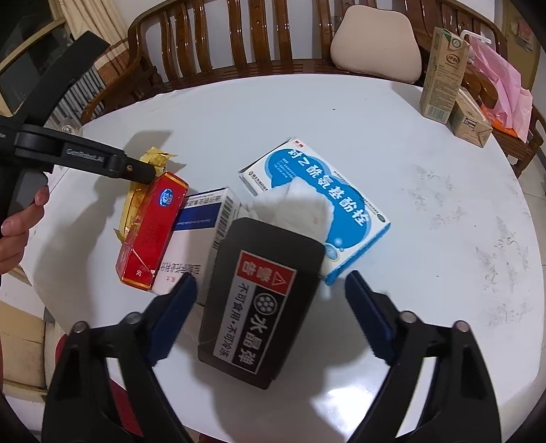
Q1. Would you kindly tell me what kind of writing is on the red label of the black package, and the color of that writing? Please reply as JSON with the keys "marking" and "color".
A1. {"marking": "Chinese characters", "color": "white"}

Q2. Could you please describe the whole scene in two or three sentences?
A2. Several small boxes and packages are grouped together on a white table, with the black jaws of a gripper at the bottom edge of the view. A hand holds another black device on the left, reaching toward the items. Wooden seating with a cushion and a pink bag can be seen behind the table.

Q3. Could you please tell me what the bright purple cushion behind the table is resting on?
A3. The cushion is beige, and it's on a wooden bench.

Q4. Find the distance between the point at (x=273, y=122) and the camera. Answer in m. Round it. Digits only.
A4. 0.23

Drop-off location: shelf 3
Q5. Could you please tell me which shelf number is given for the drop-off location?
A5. Shelf 3

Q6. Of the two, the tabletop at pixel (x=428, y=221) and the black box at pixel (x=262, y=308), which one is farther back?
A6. tabletop

